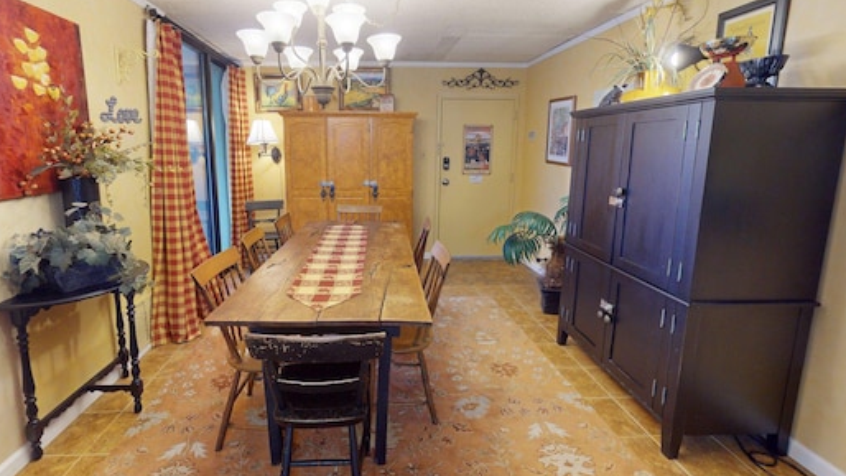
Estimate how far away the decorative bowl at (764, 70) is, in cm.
177.4
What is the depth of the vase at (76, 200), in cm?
201.4
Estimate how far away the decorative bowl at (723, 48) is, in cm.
178.9
